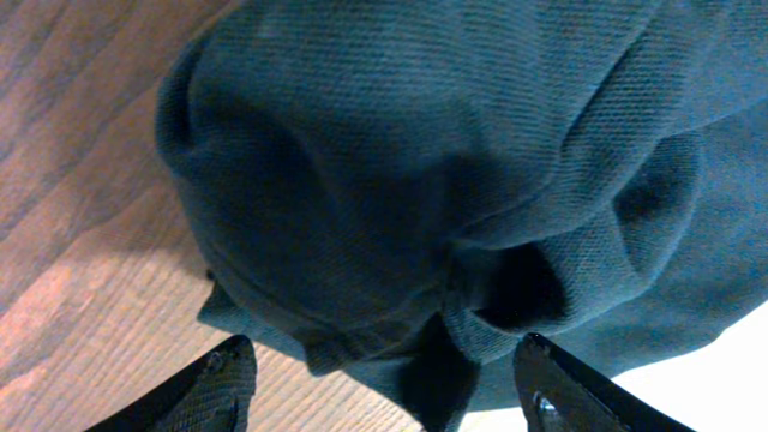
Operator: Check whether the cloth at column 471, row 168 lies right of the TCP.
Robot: Yep
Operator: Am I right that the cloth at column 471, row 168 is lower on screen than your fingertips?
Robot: Nope
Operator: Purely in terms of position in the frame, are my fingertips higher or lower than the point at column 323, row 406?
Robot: Higher
